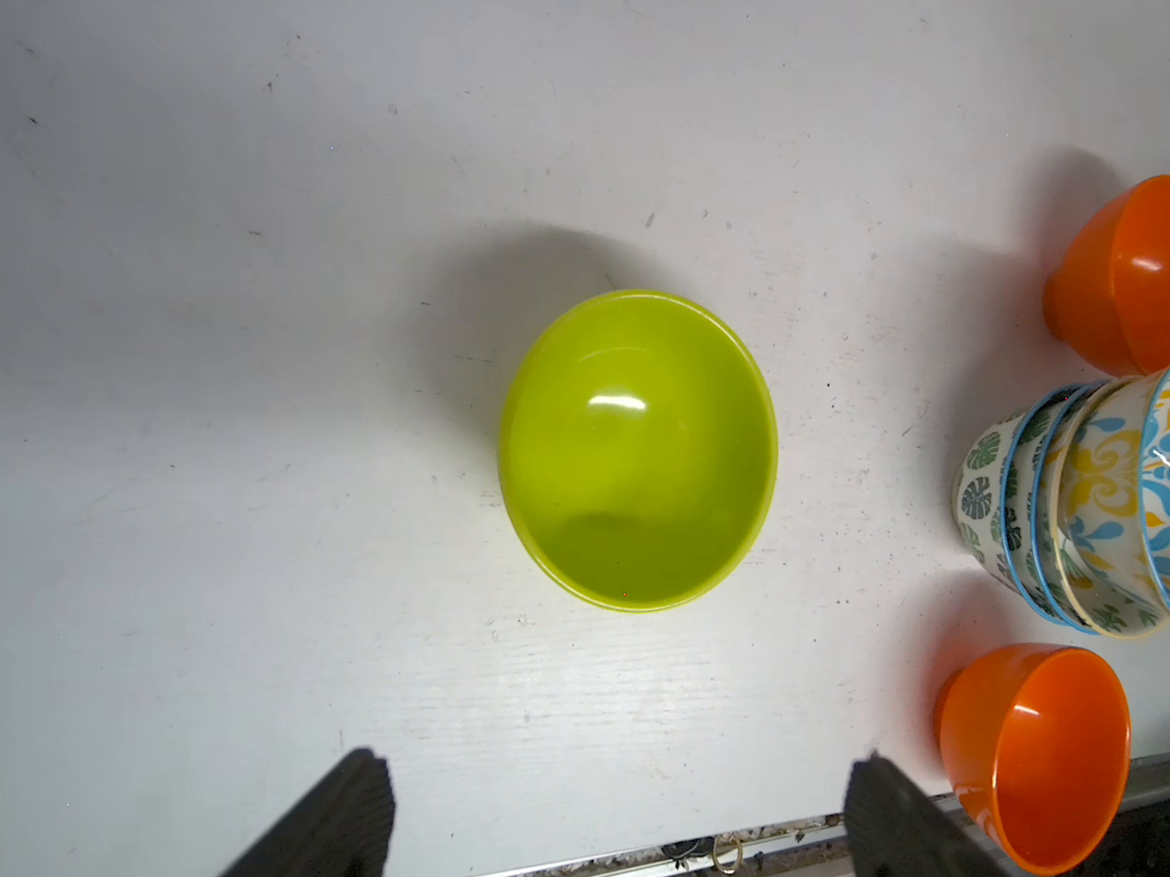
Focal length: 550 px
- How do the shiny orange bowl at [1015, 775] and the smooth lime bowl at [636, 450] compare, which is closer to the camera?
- The smooth lime bowl
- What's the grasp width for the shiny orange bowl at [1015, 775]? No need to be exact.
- 10 cm
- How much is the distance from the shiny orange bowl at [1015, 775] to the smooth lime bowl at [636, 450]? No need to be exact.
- 30 cm
